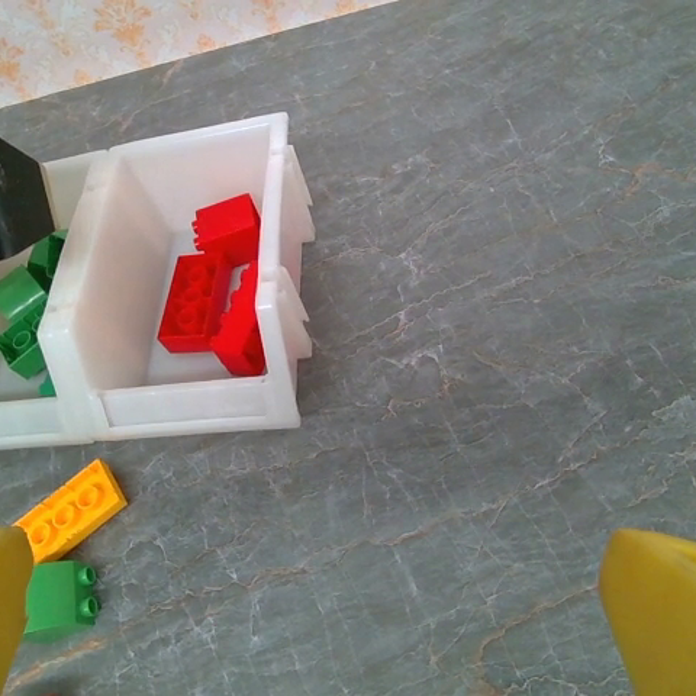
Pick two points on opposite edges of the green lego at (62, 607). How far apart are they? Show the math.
Actual size ~ 3.7 cm
Endpoints: (62, 560), (62, 637)
Size in pixels = 637 - 560 = 77 px
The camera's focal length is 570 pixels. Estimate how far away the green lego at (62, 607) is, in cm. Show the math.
Depth = focal length * actual size / size in pixels = 570 * 3.7 / 77 = 27.4 cm
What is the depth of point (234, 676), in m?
0.262
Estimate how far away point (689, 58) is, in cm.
38.5
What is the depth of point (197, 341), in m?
0.338
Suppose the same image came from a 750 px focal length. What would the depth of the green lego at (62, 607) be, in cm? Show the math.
Depth = focal length * actual size / size in pixels = 750 * 3.7 / 77 = 36.0 cm
